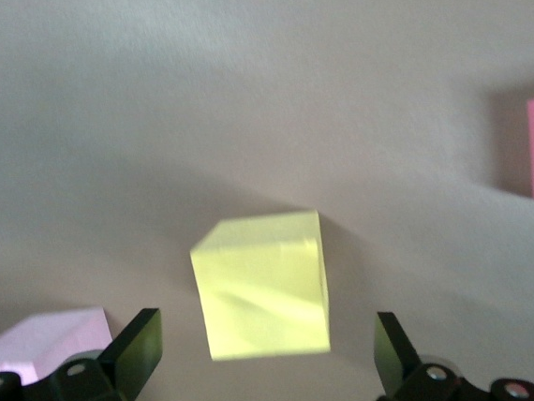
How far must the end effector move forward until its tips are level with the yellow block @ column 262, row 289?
About 1.7 centimeters.
